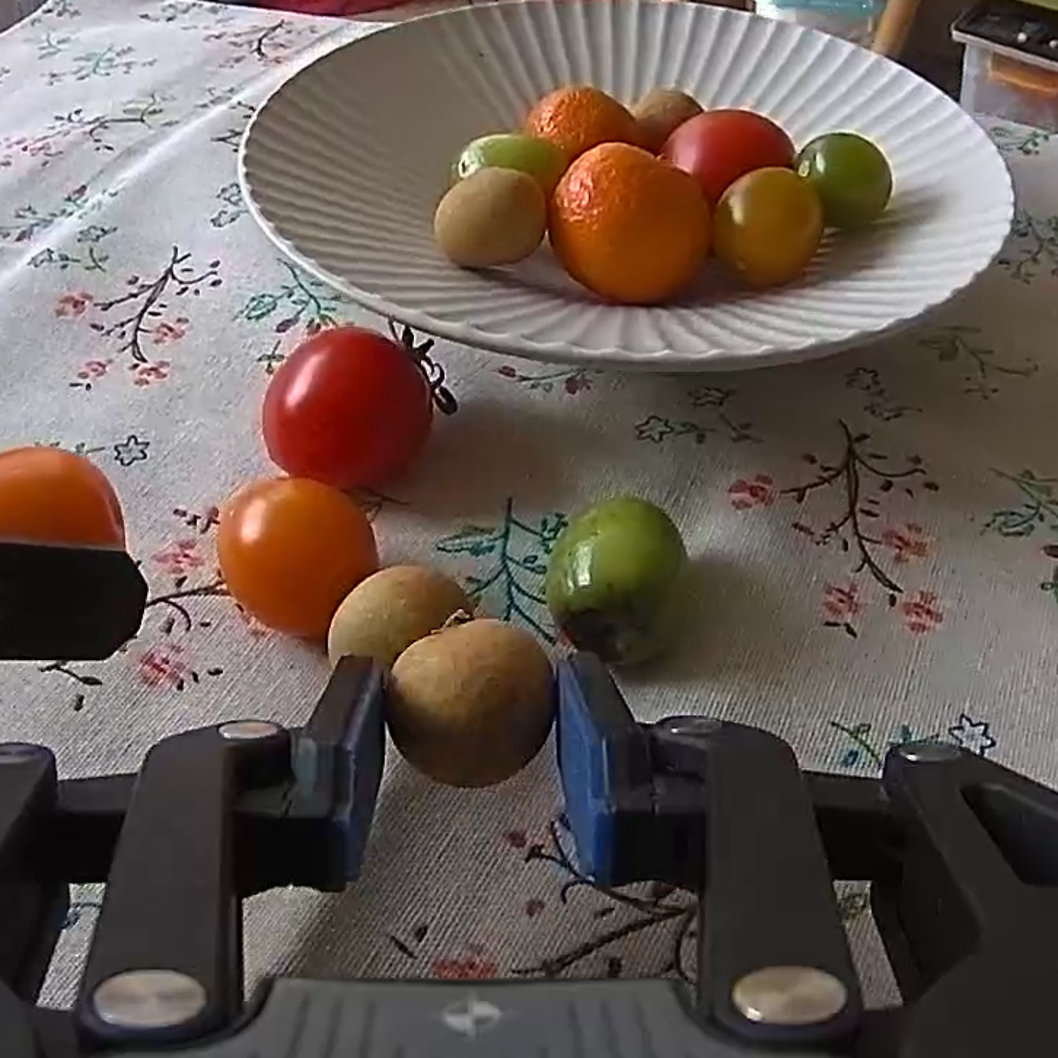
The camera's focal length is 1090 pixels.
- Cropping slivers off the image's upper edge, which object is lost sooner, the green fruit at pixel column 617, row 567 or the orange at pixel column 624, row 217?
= the orange
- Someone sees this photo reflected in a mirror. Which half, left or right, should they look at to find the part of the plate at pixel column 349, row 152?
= right
